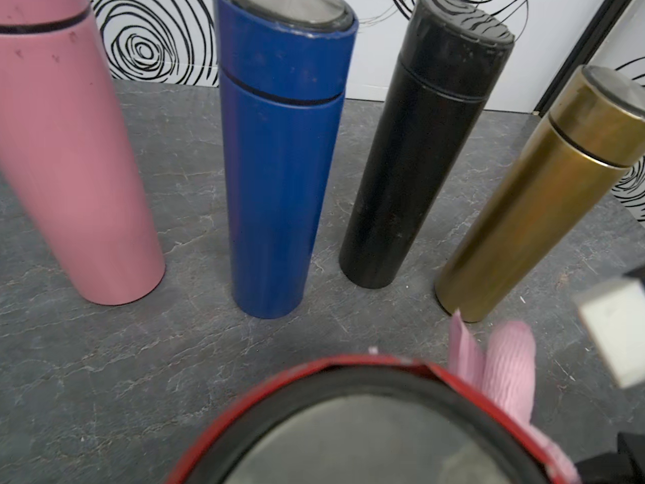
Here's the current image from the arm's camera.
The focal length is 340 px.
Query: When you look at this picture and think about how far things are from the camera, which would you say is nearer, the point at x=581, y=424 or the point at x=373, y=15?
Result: point at x=581, y=424
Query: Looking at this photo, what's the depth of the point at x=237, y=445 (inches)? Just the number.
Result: 2.8
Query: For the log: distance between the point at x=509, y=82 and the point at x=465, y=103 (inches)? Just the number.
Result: 23.5
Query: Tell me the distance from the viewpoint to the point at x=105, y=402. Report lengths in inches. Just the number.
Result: 9.8
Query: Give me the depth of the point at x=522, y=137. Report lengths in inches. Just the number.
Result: 24.3
